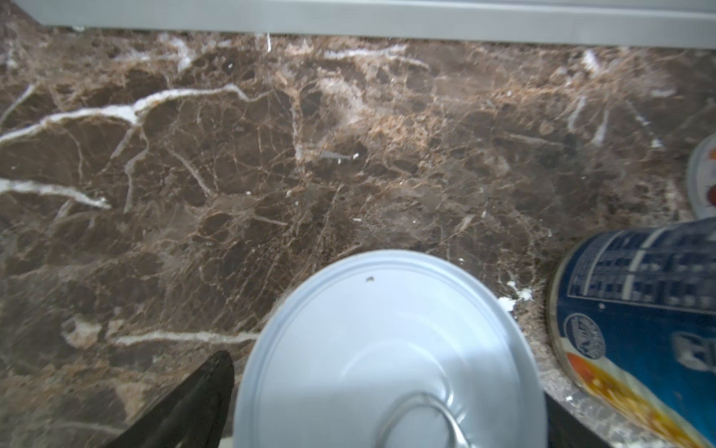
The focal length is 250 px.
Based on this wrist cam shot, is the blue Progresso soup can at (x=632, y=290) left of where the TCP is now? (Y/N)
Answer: N.
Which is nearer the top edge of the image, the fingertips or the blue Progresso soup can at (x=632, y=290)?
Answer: The blue Progresso soup can at (x=632, y=290).
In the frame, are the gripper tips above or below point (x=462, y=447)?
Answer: Above.
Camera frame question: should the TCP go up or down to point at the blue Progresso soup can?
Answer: up
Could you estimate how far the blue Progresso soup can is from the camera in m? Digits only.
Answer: 0.095
